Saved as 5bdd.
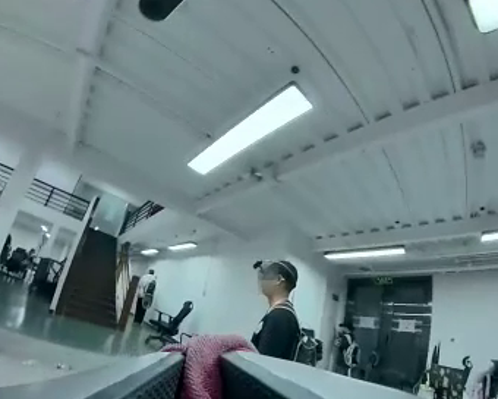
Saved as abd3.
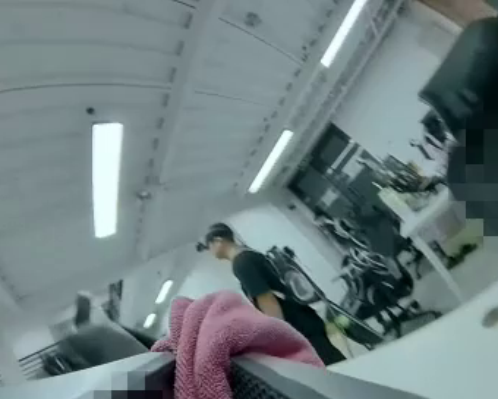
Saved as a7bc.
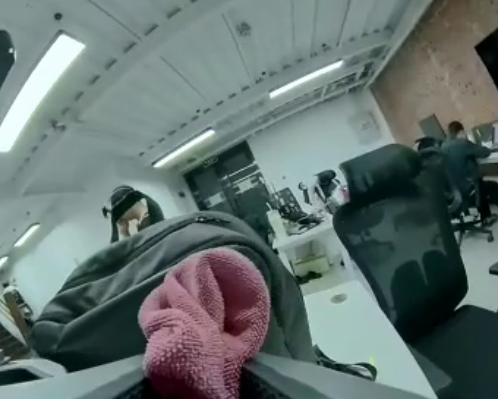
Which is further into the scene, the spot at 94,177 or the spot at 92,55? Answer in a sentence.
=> When the spot at 94,177 and the spot at 92,55 are compared by camera distance, the farther is the spot at 94,177.
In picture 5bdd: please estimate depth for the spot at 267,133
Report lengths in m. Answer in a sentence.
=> The distance between the camera and the spot at 267,133 comes out to 1.59 meters.
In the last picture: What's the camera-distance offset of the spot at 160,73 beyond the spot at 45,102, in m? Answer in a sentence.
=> The range offset of the spot at 160,73 beyond the spot at 45,102 is 0.74 meters.
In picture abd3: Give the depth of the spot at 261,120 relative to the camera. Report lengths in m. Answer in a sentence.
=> The picture puts the spot at 261,120 at a depth of 3.52 meters.
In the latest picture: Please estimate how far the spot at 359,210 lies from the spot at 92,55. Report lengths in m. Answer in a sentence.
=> The Euclidean distance from the spot at 359,210 to the spot at 92,55 measures 2.26 meters.
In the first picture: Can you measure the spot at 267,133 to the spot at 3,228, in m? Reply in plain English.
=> Straight-line distance, the spot at 267,133 to the spot at 3,228: 3.06 meters.
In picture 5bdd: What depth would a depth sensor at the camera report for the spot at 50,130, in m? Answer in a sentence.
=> The z-distance from the camera to the spot at 50,130 is 2.22 meters.
